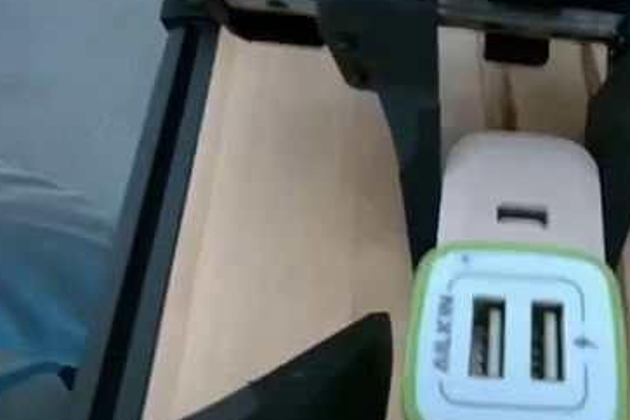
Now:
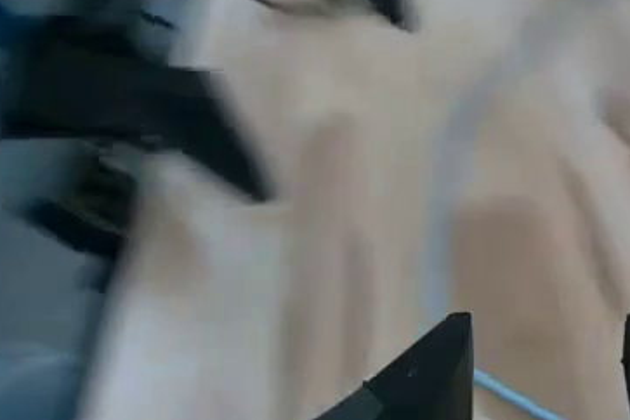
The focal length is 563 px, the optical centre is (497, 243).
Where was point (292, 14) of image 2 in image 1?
out of view
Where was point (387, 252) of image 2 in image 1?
hidden
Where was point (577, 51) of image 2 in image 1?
out of view
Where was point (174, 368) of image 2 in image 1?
[298, 138]
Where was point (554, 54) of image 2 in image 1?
out of view
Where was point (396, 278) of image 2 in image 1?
out of view
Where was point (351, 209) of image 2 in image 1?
out of view
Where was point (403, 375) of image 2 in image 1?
on the gripper
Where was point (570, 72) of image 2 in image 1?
out of view
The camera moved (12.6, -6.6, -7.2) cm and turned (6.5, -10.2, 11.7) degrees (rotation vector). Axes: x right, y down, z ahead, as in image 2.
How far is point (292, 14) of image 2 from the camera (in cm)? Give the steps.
Match in image 1: out of view, so can't triangulate
Depth ≈ 44.2 cm
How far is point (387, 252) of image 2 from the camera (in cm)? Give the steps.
Match in image 1: hidden, so can't triangulate
Depth ≈ 29.1 cm
